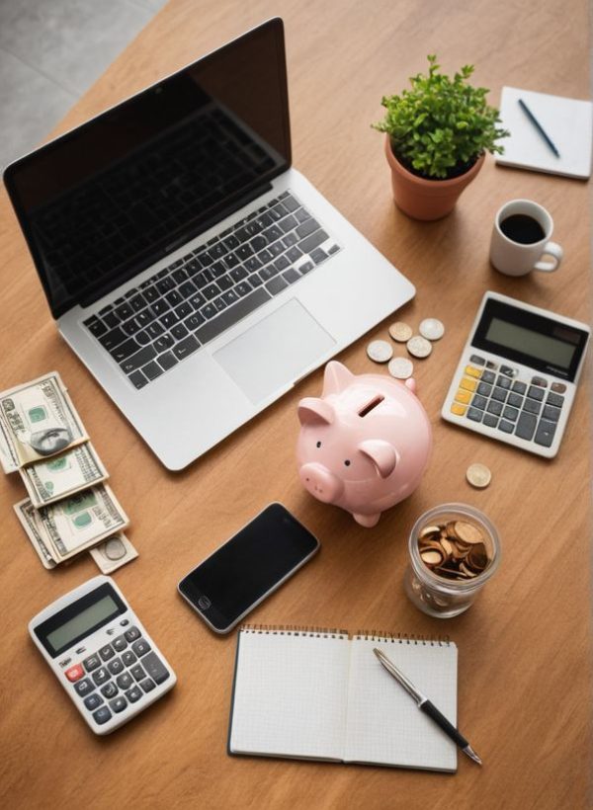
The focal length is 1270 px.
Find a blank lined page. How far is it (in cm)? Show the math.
Pixel: (395, 707)
Endpoints: (400, 641), (400, 765)
Span in the image = 765 - 641 = 124 px
Real span ≈ 11.9 cm
Distance = focal length * real span / span in the image = 1270 * 11.9 / 124 = 121.9 cm
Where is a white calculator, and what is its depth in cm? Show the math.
Pixel: (102, 655)
Endpoints: (64, 596), (137, 712)
Span in the image = sqrt((137 - 64)^2 + (712 - 596)^2) = 137 px
Real span ≈ 13.3 cm
Distance = focal length * real span / span in the image = 1270 * 13.3 / 137 = 123.3 cm
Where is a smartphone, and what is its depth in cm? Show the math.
Pixel: (248, 568)
Endpoints: (196, 611), (301, 524)
Span in the image = sqrt((301 - 196)^2 + (611 - 524)^2) = 136 px
Real span ≈ 13.7 cm
Distance = focal length * real span / span in the image = 1270 * 13.7 / 136 = 127.9 cm
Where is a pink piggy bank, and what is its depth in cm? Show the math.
Pixel: (362, 442)
Endpoints: (362, 525), (364, 374)
Span in the image = sqrt((364 - 362)^2 + (525 - 374)^2) = 151 px
Real span ≈ 14.4 cm
Distance = focal length * real span / span in the image = 1270 * 14.4 / 151 = 121.1 cm
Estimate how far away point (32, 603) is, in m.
1.261
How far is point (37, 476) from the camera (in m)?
1.286
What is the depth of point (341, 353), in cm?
135.8
